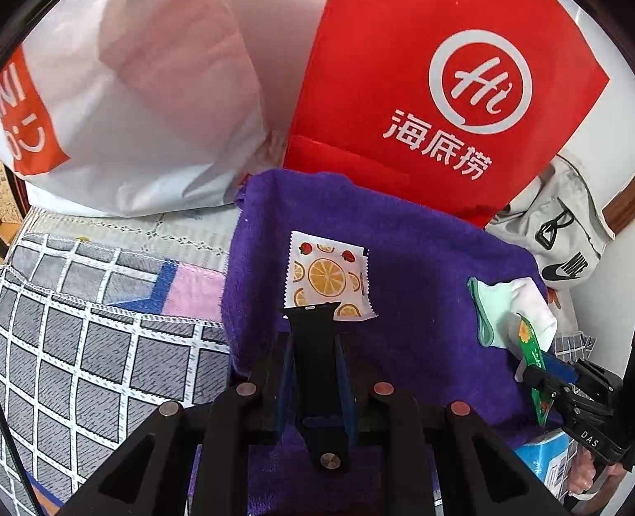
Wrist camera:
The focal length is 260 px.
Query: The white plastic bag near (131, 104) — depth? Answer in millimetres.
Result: 73 millimetres
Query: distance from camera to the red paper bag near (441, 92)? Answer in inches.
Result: 5 inches
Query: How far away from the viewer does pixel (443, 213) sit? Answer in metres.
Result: 0.21 metres
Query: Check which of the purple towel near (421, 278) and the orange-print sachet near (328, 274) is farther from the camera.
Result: The purple towel
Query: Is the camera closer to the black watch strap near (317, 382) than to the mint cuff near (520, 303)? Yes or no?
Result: Yes
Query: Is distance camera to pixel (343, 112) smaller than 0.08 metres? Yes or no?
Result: No
